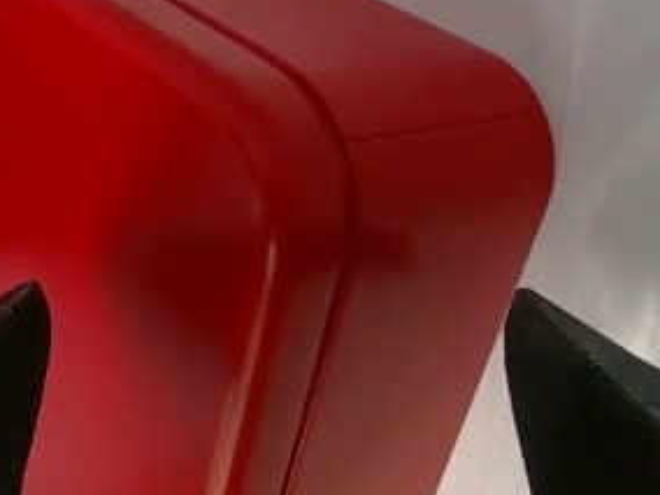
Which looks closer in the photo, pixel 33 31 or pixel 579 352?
pixel 579 352

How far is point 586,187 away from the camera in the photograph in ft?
0.54

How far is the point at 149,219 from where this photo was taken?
0.461 feet

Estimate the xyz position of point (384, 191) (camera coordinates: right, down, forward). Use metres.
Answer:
(0.008, -0.008, 0.132)

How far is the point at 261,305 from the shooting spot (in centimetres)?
12.4

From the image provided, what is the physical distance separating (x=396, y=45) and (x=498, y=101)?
0.80 inches

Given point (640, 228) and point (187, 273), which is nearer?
point (187, 273)

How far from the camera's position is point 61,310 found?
6.62 inches

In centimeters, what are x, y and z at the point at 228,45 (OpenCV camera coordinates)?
(-1.6, -3.1, 13.9)

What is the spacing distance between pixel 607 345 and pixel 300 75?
2.23 inches

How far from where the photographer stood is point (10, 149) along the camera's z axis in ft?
0.57

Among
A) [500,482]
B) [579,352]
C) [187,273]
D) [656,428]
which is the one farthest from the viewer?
[500,482]

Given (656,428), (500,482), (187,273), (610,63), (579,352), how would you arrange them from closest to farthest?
(656,428) → (579,352) → (187,273) → (610,63) → (500,482)

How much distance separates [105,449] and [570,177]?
0.318ft

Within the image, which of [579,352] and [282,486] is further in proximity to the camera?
[282,486]

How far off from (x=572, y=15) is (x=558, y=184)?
0.03 m

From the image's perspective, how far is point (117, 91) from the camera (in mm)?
142

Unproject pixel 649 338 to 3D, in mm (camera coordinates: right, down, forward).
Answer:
(55, 15, 161)

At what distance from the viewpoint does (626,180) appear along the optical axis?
6.22 inches

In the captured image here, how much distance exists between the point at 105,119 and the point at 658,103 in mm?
91

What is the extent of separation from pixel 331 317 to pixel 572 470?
0.127 feet

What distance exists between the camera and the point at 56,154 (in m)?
0.16

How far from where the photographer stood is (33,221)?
0.17m
